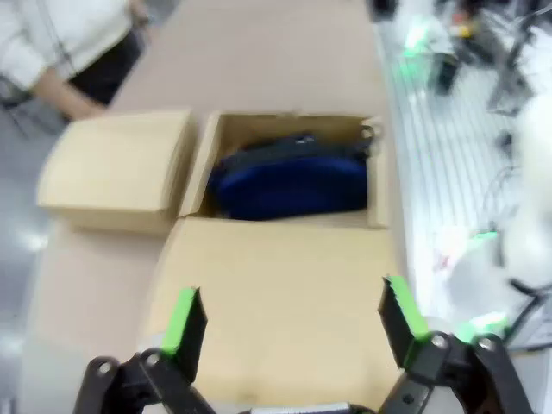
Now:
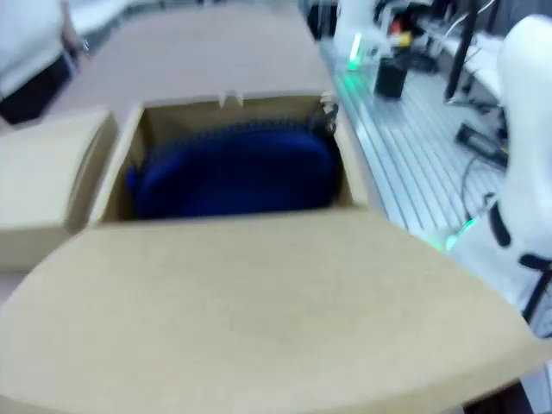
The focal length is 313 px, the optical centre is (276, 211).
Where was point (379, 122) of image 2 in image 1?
[426, 116]
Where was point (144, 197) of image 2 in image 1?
[221, 195]
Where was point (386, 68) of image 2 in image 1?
[440, 63]
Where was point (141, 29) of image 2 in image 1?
[210, 2]
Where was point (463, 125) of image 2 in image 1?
[503, 131]
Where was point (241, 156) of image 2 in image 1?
[295, 172]
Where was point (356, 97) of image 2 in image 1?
[409, 87]
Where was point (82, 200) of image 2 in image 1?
[172, 192]
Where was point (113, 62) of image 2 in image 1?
[184, 39]
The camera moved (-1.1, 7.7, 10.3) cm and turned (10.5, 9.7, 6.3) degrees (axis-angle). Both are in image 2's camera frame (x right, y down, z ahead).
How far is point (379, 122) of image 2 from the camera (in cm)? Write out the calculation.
Match in image 1: (426, 116)
Lens distortion: too large to triangulate
Estimated depth ≈ 70.1 cm
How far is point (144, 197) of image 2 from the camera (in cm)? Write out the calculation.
Match in image 1: (221, 195)
Lens distortion: too large to triangulate
Estimated depth ≈ 28.7 cm
